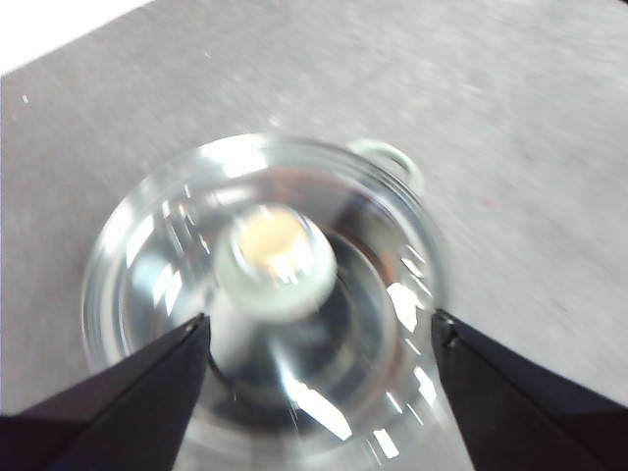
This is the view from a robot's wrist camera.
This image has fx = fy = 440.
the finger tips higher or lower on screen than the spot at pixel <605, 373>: Higher
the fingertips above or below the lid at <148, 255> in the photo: Below
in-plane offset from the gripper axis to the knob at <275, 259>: Left: 2.5 cm, down: 2.6 cm
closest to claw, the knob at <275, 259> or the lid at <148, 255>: The knob
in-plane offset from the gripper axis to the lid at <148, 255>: Left: 12.4 cm, down: 5.4 cm
